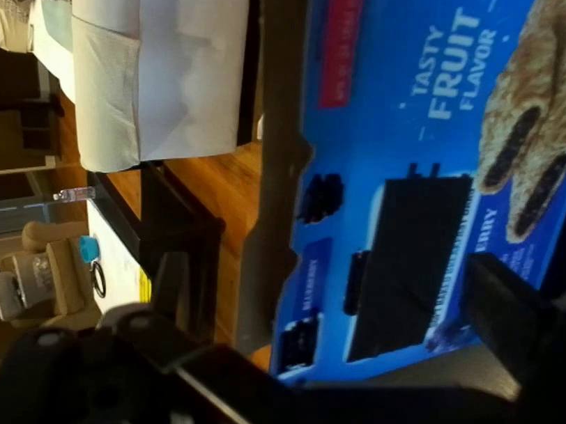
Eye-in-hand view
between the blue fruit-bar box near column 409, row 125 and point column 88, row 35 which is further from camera point column 88, row 35
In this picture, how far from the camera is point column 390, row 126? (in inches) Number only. 7.9
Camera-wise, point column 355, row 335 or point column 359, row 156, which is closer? point column 359, row 156
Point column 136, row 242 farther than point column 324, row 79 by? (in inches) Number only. 81.8
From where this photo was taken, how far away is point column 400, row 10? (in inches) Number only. 7.2
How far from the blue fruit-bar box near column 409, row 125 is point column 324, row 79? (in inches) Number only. 1.9
